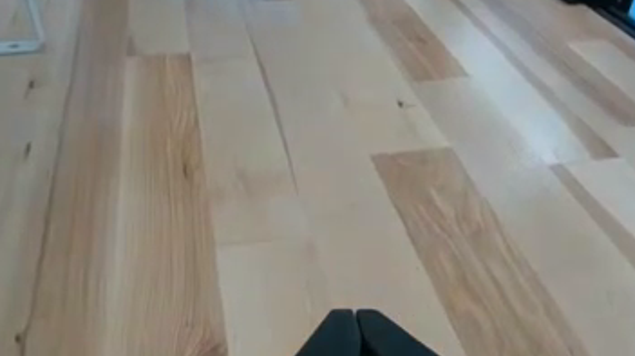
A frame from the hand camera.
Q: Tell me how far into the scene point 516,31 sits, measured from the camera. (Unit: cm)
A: The depth is 47.6 centimetres.
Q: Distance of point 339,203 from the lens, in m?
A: About 0.302 metres.
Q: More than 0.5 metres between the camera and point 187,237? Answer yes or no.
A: no
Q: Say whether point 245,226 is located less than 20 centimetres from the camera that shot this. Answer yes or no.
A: no
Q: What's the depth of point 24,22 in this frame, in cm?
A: I'd estimate 47.9 centimetres.
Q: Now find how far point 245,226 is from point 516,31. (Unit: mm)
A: Around 303 millimetres.
